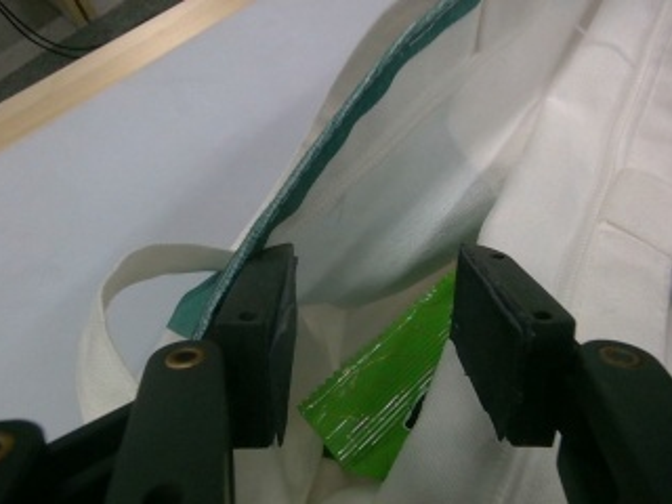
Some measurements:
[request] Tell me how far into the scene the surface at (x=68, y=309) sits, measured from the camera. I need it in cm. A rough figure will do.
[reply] 29
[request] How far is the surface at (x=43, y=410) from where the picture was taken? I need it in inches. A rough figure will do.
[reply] 10
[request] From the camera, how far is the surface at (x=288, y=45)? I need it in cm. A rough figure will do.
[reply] 38
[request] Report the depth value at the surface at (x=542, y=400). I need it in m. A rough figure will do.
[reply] 0.08
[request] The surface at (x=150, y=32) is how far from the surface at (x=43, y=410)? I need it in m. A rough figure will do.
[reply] 0.31
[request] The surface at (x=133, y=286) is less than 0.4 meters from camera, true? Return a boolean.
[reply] true
